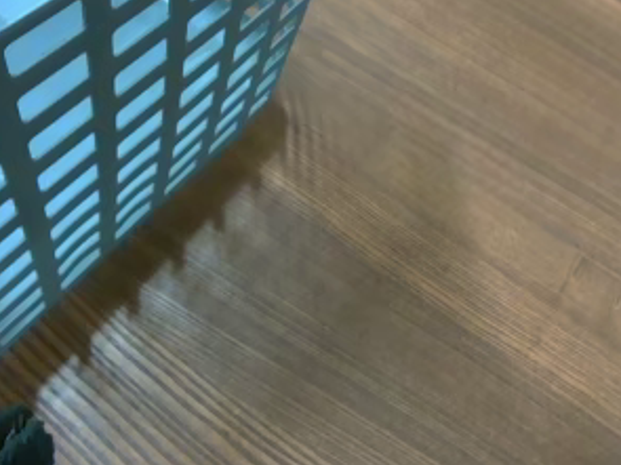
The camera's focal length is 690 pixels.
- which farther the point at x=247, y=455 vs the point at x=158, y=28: the point at x=247, y=455
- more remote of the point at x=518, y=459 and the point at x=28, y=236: the point at x=518, y=459
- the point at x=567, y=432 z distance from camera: 41.1 centimetres
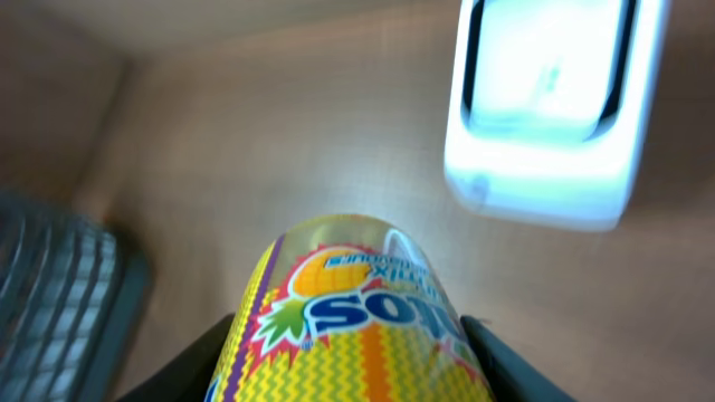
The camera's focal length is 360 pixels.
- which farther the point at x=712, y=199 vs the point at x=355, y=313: the point at x=712, y=199
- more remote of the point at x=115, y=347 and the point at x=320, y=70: the point at x=115, y=347
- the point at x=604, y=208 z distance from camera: 18.7 centimetres
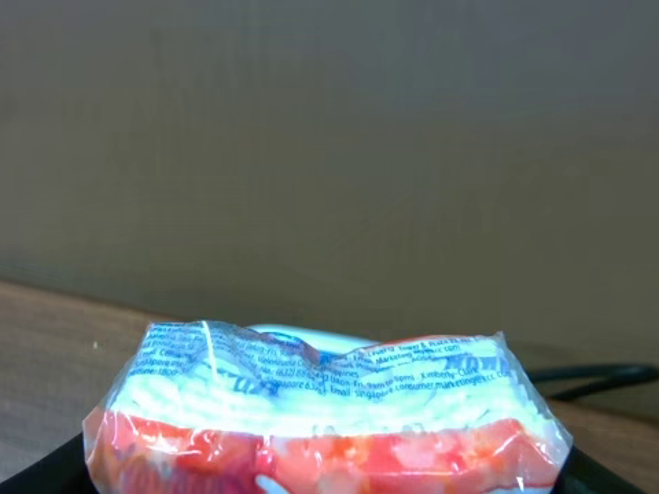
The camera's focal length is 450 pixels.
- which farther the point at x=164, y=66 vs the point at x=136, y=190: the point at x=136, y=190
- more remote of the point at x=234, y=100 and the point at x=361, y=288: the point at x=361, y=288
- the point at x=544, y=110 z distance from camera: 17.3 centimetres
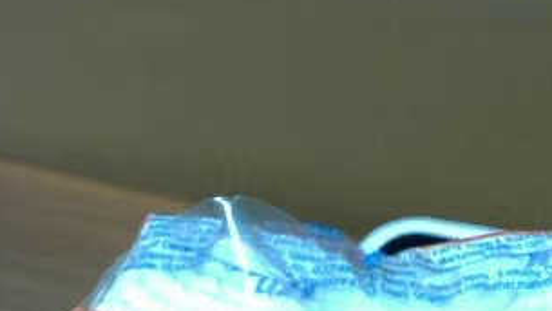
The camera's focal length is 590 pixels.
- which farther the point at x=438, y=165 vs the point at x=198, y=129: the point at x=198, y=129
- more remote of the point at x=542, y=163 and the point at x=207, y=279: the point at x=542, y=163
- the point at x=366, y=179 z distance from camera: 32.1 centimetres
